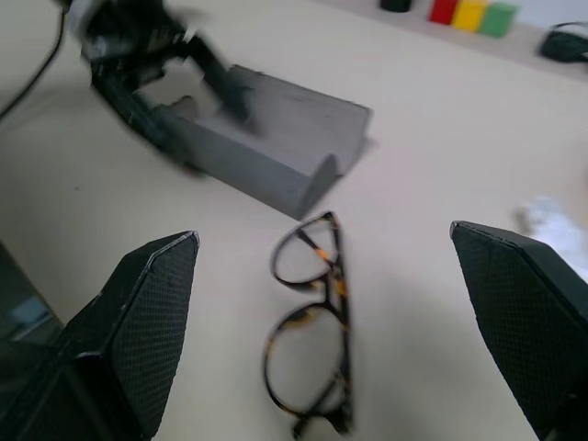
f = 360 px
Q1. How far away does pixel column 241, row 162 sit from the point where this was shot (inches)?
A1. 10.1

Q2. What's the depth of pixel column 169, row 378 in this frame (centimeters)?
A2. 7.7

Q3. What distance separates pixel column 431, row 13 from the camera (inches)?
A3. 24.3

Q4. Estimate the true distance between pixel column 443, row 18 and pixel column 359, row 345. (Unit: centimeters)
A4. 62.6

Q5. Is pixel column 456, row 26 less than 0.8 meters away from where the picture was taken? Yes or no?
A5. yes

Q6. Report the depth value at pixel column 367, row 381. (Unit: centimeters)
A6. 16.8

